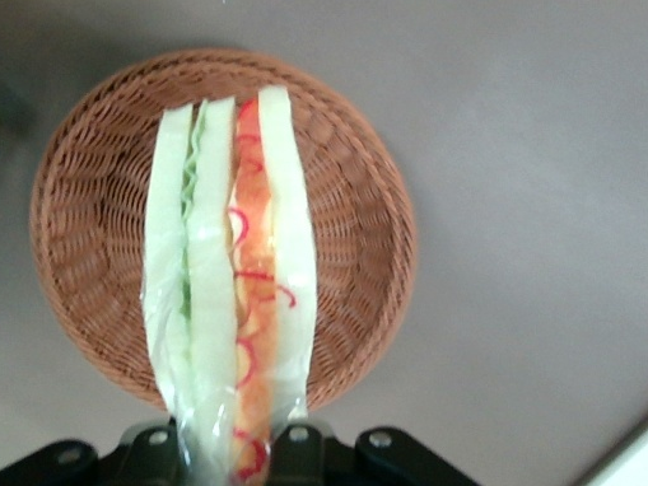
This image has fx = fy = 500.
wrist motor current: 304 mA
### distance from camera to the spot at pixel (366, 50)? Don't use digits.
thirty-seven centimetres

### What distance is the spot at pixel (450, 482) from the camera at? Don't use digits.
ten centimetres

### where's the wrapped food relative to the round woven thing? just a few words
above it, held by the gripper

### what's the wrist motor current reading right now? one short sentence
the wrist motor current is 304 mA.

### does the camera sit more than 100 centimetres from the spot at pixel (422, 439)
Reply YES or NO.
NO

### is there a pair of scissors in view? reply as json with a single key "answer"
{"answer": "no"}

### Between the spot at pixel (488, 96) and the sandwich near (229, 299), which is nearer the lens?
the sandwich near (229, 299)

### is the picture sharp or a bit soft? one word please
soft

